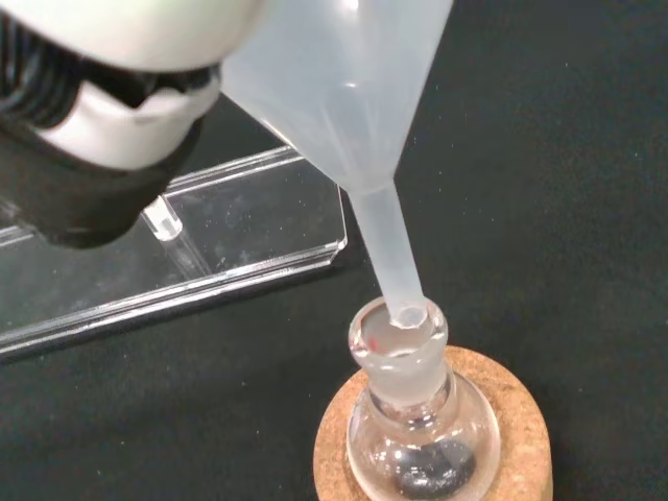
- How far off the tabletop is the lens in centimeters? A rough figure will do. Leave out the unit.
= 23
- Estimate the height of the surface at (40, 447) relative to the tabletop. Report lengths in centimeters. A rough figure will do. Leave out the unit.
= 0
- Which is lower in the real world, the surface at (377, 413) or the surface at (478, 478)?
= surface at (478, 478)
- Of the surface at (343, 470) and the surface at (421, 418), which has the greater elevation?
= surface at (421, 418)
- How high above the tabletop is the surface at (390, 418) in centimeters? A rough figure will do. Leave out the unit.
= 6
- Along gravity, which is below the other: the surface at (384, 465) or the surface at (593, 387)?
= surface at (593, 387)
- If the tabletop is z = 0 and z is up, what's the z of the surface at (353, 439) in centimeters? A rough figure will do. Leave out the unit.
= 4
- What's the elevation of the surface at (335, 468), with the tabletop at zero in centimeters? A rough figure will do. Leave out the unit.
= 3
